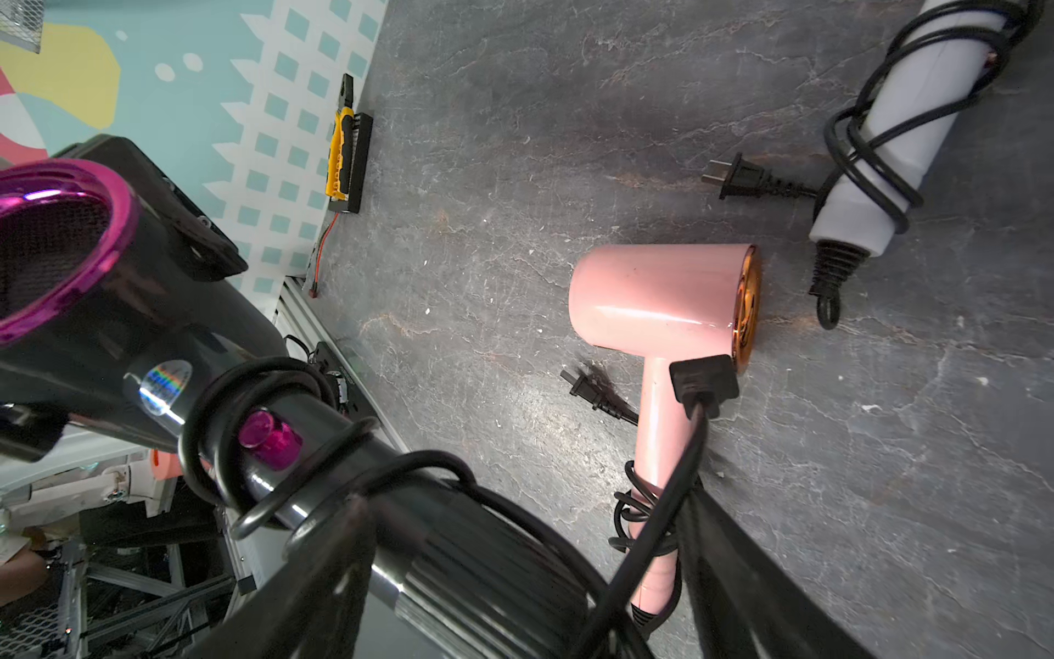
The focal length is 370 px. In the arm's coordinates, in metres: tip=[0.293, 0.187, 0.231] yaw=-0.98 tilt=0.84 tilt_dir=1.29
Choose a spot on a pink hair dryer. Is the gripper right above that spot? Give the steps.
Pink hair dryer: at (664, 303)
Going straight down, the gripper lands at: (683, 436)
Gap right in the picture ≈ 0.001 m
Gap up in the picture ≈ 0.077 m
Picture right, in the arm's axes = (cos(yaw), sin(yaw)) = (cos(-0.98), sin(-0.98)) = (0.557, -0.830)
Picture up, in the arm's axes = (-sin(yaw), cos(yaw)) = (0.830, 0.557)
Move = gap right * picture right + gap up * picture up = 0.001 * (0.557, -0.830) + 0.077 * (0.830, 0.557) = (0.064, 0.042) m
Goal = tip + move = (0.293, 0.187) + (0.064, 0.042) = (0.357, 0.229) m
Length of the move = sqrt(0.064^2 + 0.042^2) = 0.077 m
Lined up (within 0.02 m)? 0.077 >= 0.02, so no
